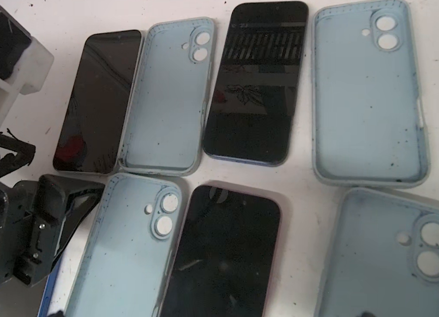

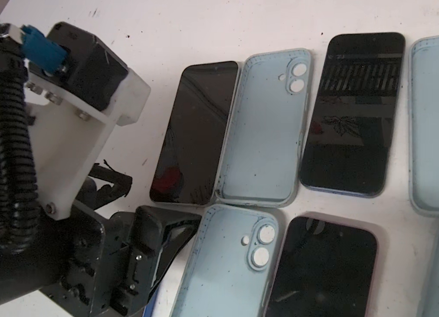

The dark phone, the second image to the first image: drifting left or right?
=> Left
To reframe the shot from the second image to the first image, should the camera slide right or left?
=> Right
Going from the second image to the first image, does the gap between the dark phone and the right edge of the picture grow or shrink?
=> Grow
